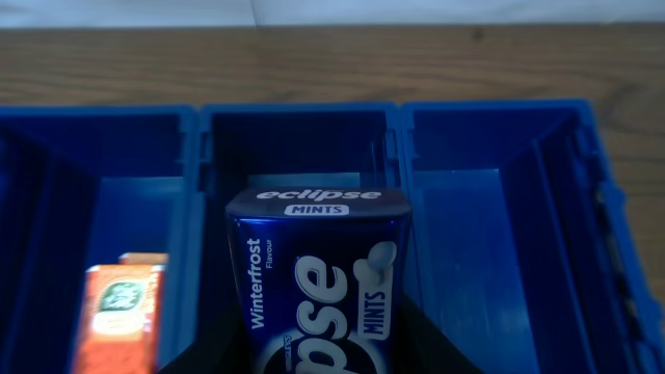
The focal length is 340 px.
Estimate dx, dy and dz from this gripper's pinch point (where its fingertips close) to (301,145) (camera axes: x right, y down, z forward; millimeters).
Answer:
(-21, -58, 127)

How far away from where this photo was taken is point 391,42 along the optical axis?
31.0cm

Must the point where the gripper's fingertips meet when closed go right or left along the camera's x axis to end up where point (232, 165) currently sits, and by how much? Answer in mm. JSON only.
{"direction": "left", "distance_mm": 68}

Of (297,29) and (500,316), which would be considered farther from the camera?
(297,29)

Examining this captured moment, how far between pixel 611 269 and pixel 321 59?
25.6cm

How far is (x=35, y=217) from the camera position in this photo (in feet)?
0.705

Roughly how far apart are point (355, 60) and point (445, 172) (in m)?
0.129

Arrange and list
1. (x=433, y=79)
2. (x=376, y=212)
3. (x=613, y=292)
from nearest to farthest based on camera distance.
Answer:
(x=376, y=212) < (x=613, y=292) < (x=433, y=79)

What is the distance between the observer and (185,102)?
0.948 ft

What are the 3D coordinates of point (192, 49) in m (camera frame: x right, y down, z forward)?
(-0.126, -0.128, 0.305)

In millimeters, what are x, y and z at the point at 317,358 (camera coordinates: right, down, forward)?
(-3, 33, 65)

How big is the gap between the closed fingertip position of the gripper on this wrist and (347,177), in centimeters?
16.5

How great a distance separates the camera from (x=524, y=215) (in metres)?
0.239

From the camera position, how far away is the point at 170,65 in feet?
0.982

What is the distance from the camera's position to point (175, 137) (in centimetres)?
21.6

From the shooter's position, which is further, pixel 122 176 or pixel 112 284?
pixel 122 176

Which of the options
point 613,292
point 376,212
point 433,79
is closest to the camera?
point 376,212

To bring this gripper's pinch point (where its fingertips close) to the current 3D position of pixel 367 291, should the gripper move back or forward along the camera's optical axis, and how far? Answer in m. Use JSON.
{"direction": "back", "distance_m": 0.037}

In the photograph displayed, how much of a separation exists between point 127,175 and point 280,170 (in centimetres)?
11.9

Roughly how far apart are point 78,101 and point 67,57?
0.160 ft

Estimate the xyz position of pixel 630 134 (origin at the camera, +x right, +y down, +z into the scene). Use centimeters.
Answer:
(25.2, -4.7, 28.5)

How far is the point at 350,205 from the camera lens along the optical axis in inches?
2.41

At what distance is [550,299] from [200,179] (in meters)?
0.226

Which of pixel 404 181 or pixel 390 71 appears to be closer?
pixel 404 181

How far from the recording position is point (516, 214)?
0.247m

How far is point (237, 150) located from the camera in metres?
0.228

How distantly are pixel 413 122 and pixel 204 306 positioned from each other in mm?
150
